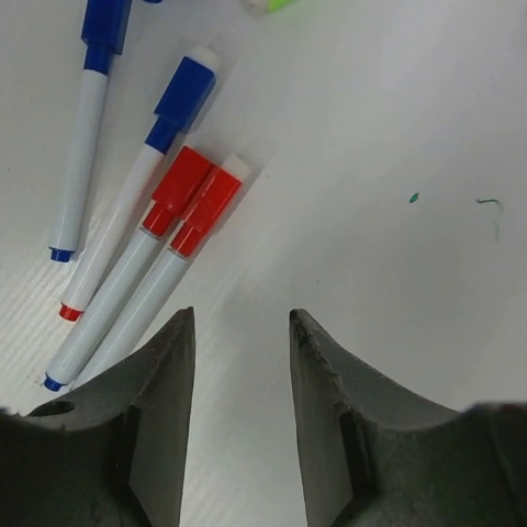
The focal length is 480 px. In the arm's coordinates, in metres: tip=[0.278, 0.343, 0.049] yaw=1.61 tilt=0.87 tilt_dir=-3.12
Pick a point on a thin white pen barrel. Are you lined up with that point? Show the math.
Thin white pen barrel: at (69, 216)
Spot straight below the gripper: (240, 306)
Error right in the image ≈ -0.065 m
Error up in the image ≈ 0.034 m
Image right, in the arm's axes = (cos(yaw), sin(yaw)) = (cos(1.61), sin(1.61)) = (-0.039, 0.999)
Image up, in the arm's axes = (-sin(yaw), cos(yaw)) = (-0.999, -0.039)
Move = error right × image right + error up × image up = -0.065 × (-0.039, 0.999) + 0.034 × (-0.999, -0.039) = (-0.031, -0.066) m
Target = tip + move = (0.278, 0.343) + (-0.031, -0.066) = (0.247, 0.277) m
Length of the move = √((-0.031)² + (-0.066)²) = 0.073 m
Lined up (within 0.02 m)? 0.073 ≥ 0.02, so no
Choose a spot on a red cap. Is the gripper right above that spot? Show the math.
Red cap: at (189, 170)
Spot straight below the gripper: (240, 306)
Error right in the image ≈ -0.019 m
Error up in the image ≈ 0.050 m
Image right, in the arm's axes = (cos(yaw), sin(yaw)) = (cos(1.61), sin(1.61)) = (-0.039, 0.999)
Image up, in the arm's axes = (-sin(yaw), cos(yaw)) = (-0.999, -0.039)
Move = error right × image right + error up × image up = -0.019 × (-0.039, 0.999) + 0.050 × (-0.999, -0.039) = (-0.049, -0.021) m
Target = tip + move = (0.278, 0.343) + (-0.049, -0.021) = (0.229, 0.322) m
Length of the move = √((-0.049)² + (-0.021)²) = 0.053 m
Lined up (within 0.02 m)? 0.053 ≥ 0.02, so no
